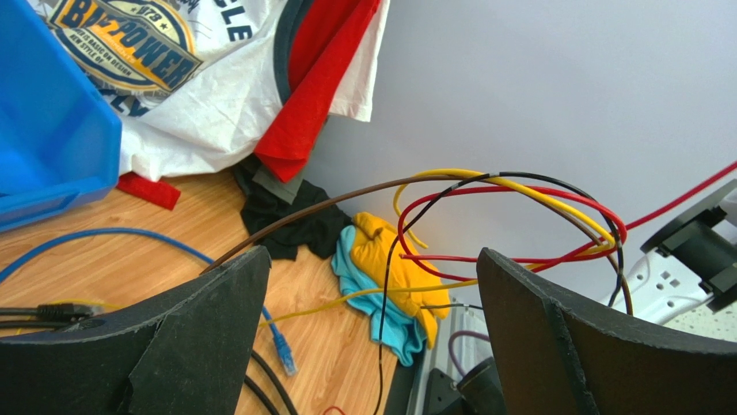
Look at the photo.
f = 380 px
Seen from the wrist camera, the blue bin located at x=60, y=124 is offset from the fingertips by 308 mm left.
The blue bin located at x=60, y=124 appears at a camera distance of 362 mm.
